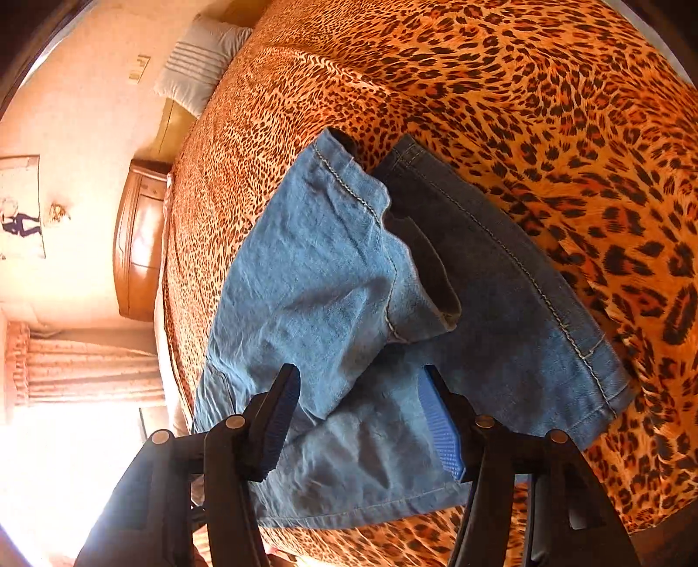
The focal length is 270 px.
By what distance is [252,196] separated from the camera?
34.3 centimetres

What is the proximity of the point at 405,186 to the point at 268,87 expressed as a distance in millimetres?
405

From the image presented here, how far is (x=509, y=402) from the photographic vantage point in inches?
4.82

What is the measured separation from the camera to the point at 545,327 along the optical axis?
113 mm

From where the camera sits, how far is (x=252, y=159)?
34.9 centimetres

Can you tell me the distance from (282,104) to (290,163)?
13.5 cm

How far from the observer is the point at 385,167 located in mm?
184

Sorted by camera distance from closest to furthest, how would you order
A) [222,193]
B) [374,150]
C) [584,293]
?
[584,293], [374,150], [222,193]

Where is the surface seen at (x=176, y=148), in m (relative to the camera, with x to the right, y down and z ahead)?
(-1.132, -0.955, 1.209)

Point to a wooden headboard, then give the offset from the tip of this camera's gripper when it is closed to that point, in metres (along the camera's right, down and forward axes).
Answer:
(140, 244), offset (-1.719, -0.477, 1.463)

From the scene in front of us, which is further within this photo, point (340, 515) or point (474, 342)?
point (340, 515)

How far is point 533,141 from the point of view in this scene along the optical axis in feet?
0.365

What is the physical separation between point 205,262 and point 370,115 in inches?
16.58

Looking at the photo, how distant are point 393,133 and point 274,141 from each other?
0.204 meters

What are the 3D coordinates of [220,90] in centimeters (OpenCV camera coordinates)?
(-52.4, -81.4, 69.7)

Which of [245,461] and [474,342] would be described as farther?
[474,342]

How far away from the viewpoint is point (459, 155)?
0.480ft

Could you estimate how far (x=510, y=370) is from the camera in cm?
12.5

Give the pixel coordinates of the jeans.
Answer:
[332, 284]
